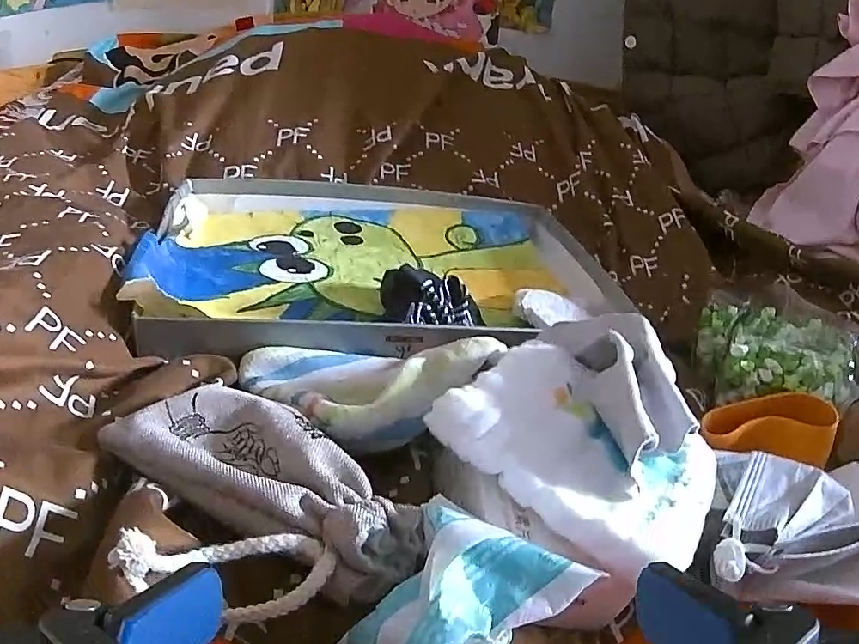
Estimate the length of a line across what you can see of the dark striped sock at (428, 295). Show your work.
Actual size: about 6.5 cm
Opposite edges: (379, 292), (472, 298)
Apparent size = sqrt((472 - 379)^2 + (298 - 292)^2) = 93 px
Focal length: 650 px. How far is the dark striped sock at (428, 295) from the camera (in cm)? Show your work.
Depth = focal length * actual size / apparent size = 650 * 6.5 / 93 = 45.4 cm
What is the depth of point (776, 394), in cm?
36.5
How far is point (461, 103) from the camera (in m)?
0.713
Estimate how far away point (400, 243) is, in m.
0.577
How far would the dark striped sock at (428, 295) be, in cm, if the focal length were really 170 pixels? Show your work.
Depth = focal length * actual size / apparent size = 170 * 6.5 / 93 = 11.9 cm
